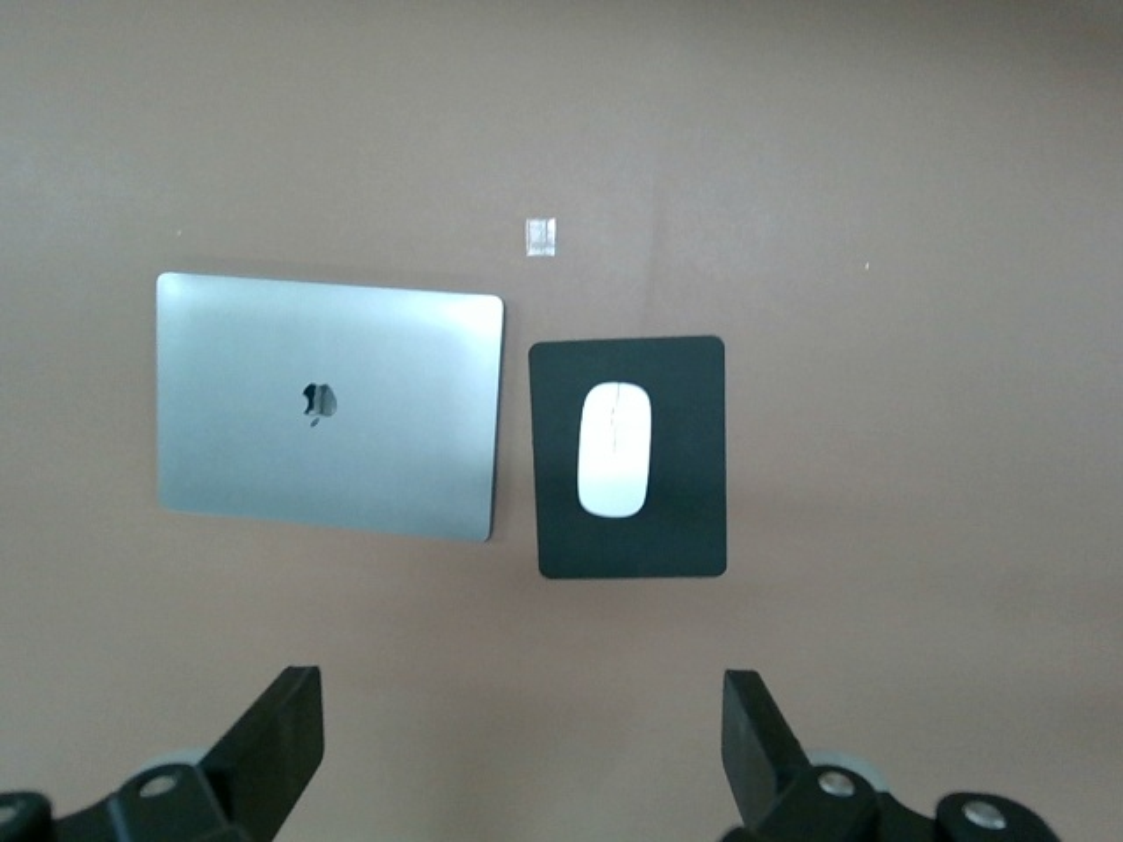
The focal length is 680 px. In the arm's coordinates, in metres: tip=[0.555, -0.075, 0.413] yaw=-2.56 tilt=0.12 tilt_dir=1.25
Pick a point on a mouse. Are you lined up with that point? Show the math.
Mouse: pixel (615, 446)
Going straight down, the gripper lands at: (600, 422)
Offset right in the picture ≈ 0.012 m
Offset up in the picture ≈ -0.021 m
Picture right, in the arm's axes = (cos(yaw), sin(yaw)) = (cos(-2.56), sin(-2.56)) = (-0.836, -0.549)
Picture up, in the arm's axes = (-sin(yaw), cos(yaw)) = (0.549, -0.836)
Move = offset right * picture right + offset up * picture up = 0.012 * (-0.836, -0.549) + (-0.021) * (0.549, -0.836) = (-0.022, 0.011) m
Goal = tip + move = (0.555, -0.075) + (-0.022, 0.011) = (0.533, -0.064) m
Length of the move = sqrt((-0.022)^2 + 0.011^2) = 0.025 m
Lined up (within 0.02 m)? 0.025 >= 0.02, so no
